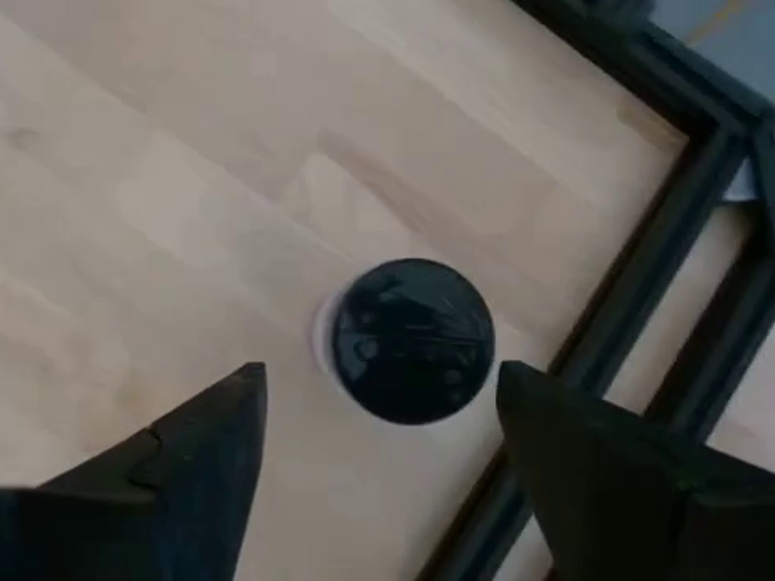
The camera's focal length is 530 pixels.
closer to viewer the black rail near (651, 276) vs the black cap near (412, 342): black cap
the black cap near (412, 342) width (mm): 44
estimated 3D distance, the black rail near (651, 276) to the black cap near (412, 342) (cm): 17.7
